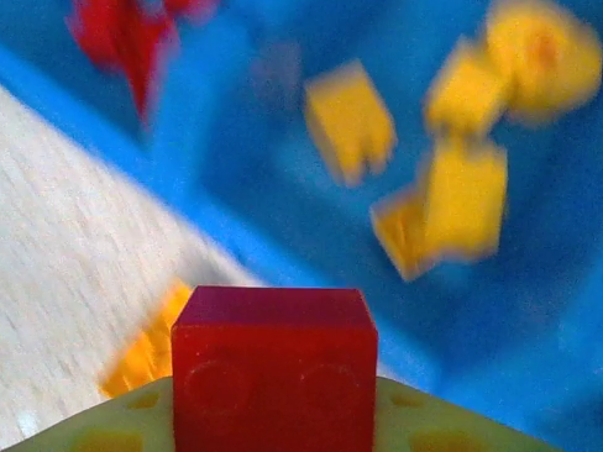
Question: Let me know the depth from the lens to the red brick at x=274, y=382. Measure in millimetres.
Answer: The depth is 69 mm.

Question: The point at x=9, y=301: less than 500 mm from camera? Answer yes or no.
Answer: Yes.

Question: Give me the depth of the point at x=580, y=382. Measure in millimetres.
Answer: Depth: 152 mm.

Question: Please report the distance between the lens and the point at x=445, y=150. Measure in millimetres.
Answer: Depth: 217 mm.

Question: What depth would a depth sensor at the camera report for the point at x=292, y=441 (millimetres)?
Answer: Around 70 mm.

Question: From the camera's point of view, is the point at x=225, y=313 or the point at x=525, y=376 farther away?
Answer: The point at x=525, y=376 sits farther back.

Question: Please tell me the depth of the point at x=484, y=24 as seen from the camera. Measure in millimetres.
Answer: It's 292 mm away.

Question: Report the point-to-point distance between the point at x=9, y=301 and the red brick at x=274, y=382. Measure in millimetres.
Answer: Best guess: 239 mm.

